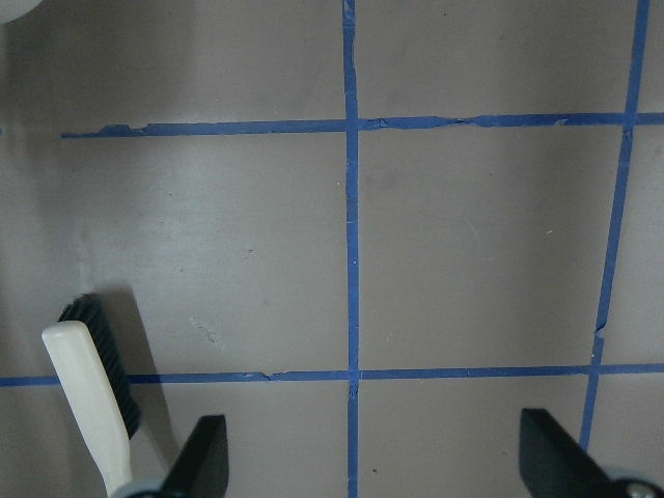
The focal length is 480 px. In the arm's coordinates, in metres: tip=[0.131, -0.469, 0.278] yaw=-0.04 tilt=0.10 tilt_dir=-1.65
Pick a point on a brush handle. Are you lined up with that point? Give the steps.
Brush handle: pixel (73, 352)
Where the gripper would land: (348, 246)
Error right in the picture: about -0.235 m
Error up in the picture: about -0.075 m
Picture right, in the arm's axes = (cos(yaw), sin(yaw)) = (cos(-0.04), sin(-0.04)) = (0.999, -0.040)
Picture up, in the arm's axes = (-sin(yaw), cos(yaw)) = (0.040, 0.999)
Move = error right * picture right + error up * picture up = -0.235 * (0.999, -0.040) + (-0.075) * (0.040, 0.999) = (-0.238, -0.066) m
New position = tip + move = (0.131, -0.469) + (-0.238, -0.066) = (-0.107, -0.535) m
Length of the move = sqrt((-0.238)^2 + (-0.066)^2) = 0.247 m
Lined up (within 0.02 m)? 0.247 >= 0.02, so no
